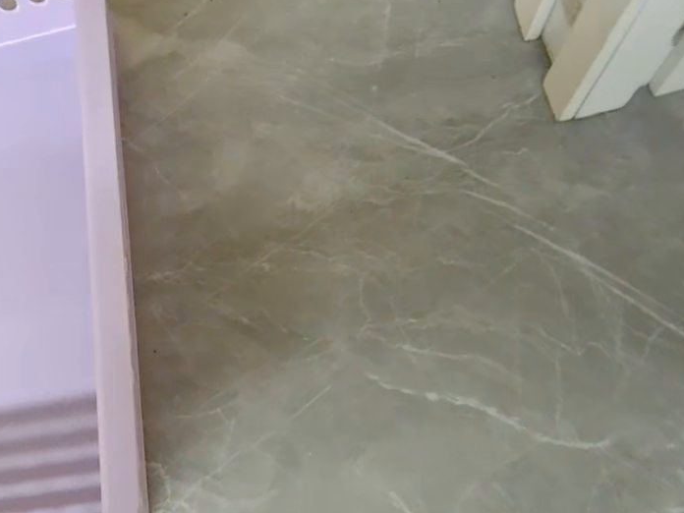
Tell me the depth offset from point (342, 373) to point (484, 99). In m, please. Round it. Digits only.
0.05
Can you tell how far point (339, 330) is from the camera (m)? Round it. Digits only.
0.28
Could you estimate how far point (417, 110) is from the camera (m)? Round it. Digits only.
0.32
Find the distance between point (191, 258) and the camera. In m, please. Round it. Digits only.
0.29
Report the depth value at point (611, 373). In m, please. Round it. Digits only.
0.29
